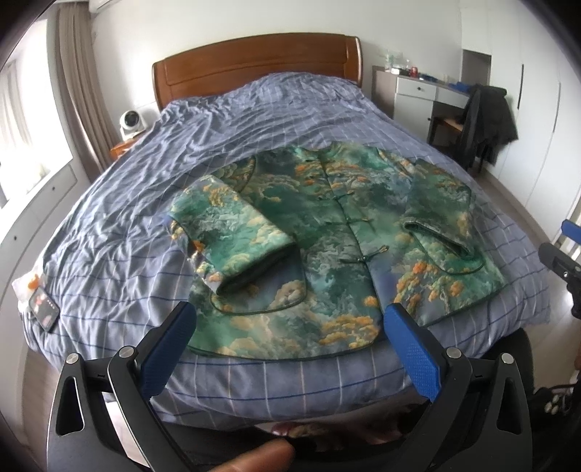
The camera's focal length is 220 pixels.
- is the spot at (161, 108) closer than 3000 mm to the camera
- yes
- Depth ordering question: the spot at (280, 128) in front of the spot at (242, 265) relative to the camera?
- no
- Which is at less depth: the spot at (218, 157) or the spot at (465, 229)?
- Looks like the spot at (465, 229).
- The spot at (474, 171) and the spot at (304, 325): which one is nearer to the camera?
- It looks like the spot at (304, 325) is nearer.
- If I drew a straight line from the spot at (474, 171) to the spot at (304, 325), how long would it be? Roughly is fine.
- Close to 2416 mm.
